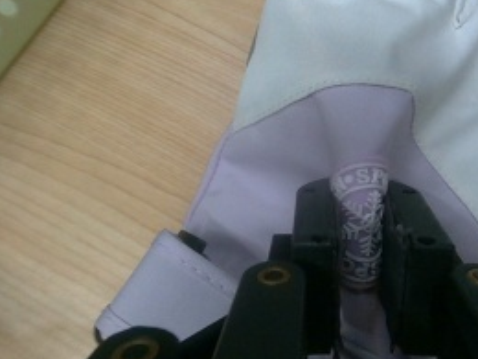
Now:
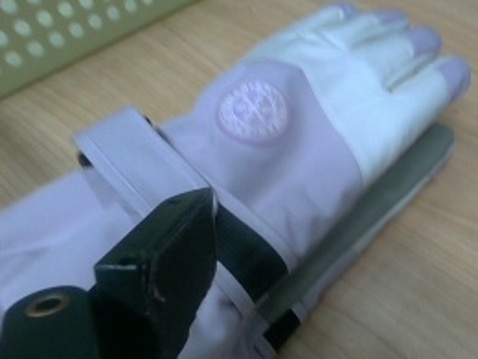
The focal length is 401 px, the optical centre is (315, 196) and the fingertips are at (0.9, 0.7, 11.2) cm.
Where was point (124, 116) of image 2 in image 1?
[160, 254]
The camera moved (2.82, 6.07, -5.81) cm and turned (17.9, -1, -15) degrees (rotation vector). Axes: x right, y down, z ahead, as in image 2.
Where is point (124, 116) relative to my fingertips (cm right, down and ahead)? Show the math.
In image 1: (160, 254)
Lens distortion: small
Without the rotation = (160, 254) rotated by (-17.9, 1, 15) degrees = (128, 343)
Disparity in y = 343 - 116 = 227 px
Pixels from centre = 343 - 196 = 147 px
Depth = (focal length * move down - pixels from centre * move ahead) / disparity = (401 * 6.07 - 147 * (-5.81)) / 227 = (2434.07 - (-854.07)) / 227 = 3288.14 / 227 = 14.5 cm
Right of the camera = (x - centre x) * depth / focal length = (124 - 315) * 14.5 / 401 = -6.9 cm
Down from the camera = (y - centre y) * depth / focal length = (116 - 196) * 14.5 / 401 = -2.9 cm
From the fingertips = (right, down, depth) - fingertips = (-6.9, -2.9, 14.5) - (0.9, 0.7, 11.2) = (-7.8, -3.6, 3.3) cm
Between the fingers? no
